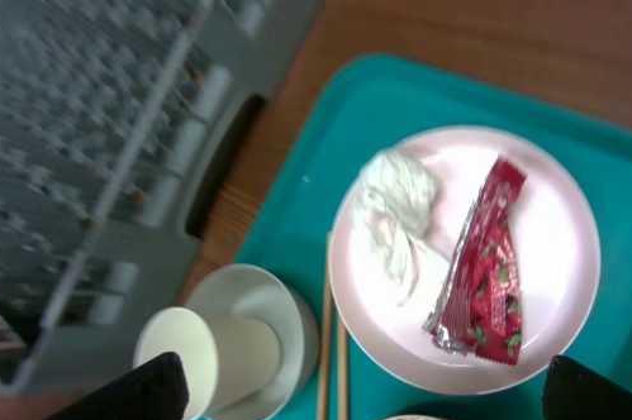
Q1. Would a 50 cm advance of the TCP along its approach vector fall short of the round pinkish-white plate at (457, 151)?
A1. no

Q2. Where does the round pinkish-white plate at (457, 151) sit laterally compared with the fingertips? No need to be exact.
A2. right: 7 cm

